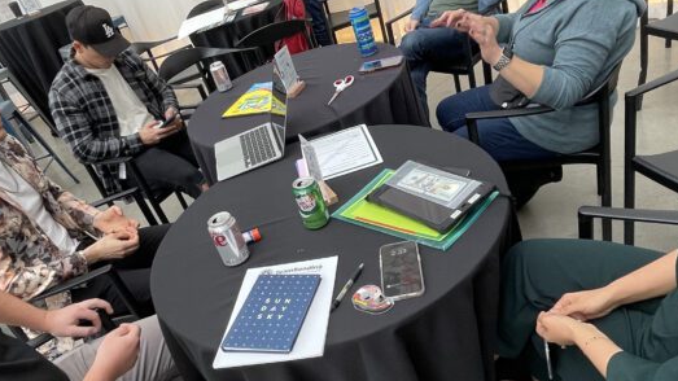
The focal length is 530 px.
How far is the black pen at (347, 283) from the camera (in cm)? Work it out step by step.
Opposite edges: (364, 265), (332, 307)
Actual size across the line of sight ≈ 10.9 cm
Apparent size = √((364 - 332)² + (307 - 265)²) = 53 px
Distance from the camera = focal length · actual size / apparent size = 530 · 10.9 / 53 = 109.0 cm
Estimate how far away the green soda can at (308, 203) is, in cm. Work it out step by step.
Opposite edges: (302, 178), (320, 228)
Actual size across the line of sight ≈ 13.0 cm
Apparent size = √((320 - 302)² + (228 - 178)²) = 53 px
Distance from the camera = focal length · actual size / apparent size = 530 · 13.0 / 53 = 130.0 cm
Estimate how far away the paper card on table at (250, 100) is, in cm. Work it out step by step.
Opposite edges: (223, 113), (285, 109)
Actual size across the line of sight ≈ 25.1 cm
Apparent size = √((285 - 223)² + (113 - 109)²) = 62 px
Distance from the camera = focal length · actual size / apparent size = 530 · 25.1 / 62 = 214.6 cm
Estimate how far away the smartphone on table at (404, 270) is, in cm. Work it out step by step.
Opposite edges: (401, 240), (401, 300)
Actual size across the line of sight ≈ 12.3 cm
Apparent size = 300 - 240 = 60 px
Distance from the camera = focal length · actual size / apparent size = 530 · 12.3 / 60 = 108.7 cm
